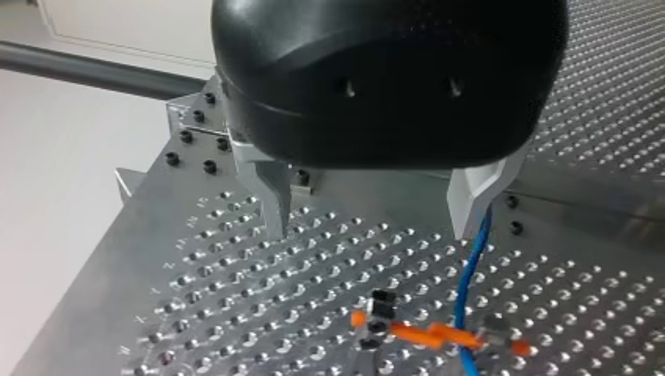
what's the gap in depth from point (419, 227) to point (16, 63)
14.4 centimetres
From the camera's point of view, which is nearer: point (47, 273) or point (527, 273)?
Point (527, 273)
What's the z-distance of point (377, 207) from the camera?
36.8 centimetres
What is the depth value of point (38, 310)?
101.6 centimetres
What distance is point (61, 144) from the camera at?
134.8 centimetres
